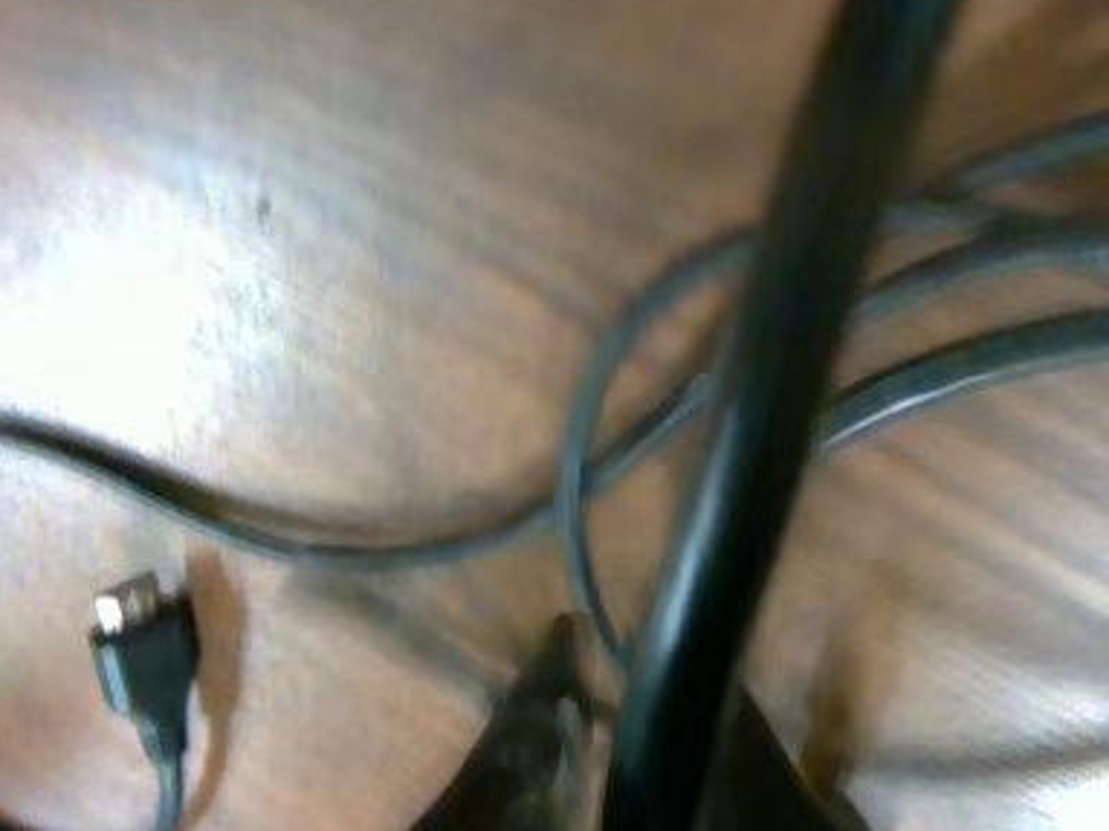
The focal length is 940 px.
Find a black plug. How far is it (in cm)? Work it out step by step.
Location: (146, 652)
Edge pixels: (133, 576), (164, 759)
Span in the image = √((164 − 133)² + (759 − 576)²) = 186 px
Physical span ≈ 5.0 cm
Depth = focal length × physical span / span in the image = 940 × 5.0 / 186 = 25.3 cm
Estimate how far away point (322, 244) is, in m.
0.19
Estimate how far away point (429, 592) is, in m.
0.21
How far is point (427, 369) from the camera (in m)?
0.20
